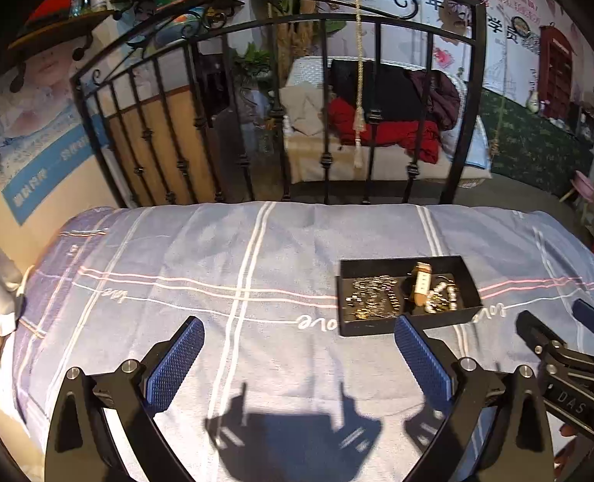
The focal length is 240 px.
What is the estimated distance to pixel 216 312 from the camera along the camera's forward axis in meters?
0.303

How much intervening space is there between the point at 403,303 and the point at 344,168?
2.797 feet

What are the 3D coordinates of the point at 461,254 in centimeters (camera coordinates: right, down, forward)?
(28.3, 2.1, 33.7)

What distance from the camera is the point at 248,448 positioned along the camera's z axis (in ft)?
0.571

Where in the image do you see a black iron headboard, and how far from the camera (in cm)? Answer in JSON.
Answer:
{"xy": [276, 113], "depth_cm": 50.3}

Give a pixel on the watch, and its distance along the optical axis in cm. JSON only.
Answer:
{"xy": [422, 283], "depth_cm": 26.2}

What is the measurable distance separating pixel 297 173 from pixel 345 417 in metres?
1.037

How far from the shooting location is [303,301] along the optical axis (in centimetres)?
31.3

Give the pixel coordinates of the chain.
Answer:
(374, 297)

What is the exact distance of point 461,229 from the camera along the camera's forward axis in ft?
1.224

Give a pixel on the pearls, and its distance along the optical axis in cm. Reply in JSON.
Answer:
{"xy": [443, 297], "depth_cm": 29.6}

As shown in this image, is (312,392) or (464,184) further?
(464,184)

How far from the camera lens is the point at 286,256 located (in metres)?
0.366

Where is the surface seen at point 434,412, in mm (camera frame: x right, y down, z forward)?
(158, 196, 183)

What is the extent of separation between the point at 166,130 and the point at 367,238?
65.1cm

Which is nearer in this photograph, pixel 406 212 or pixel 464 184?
pixel 406 212

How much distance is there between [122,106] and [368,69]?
1.124 m

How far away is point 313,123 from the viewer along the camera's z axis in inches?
43.75

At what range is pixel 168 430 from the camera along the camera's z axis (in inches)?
6.97

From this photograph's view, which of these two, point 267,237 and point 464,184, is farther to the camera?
point 464,184

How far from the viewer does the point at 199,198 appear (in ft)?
2.514
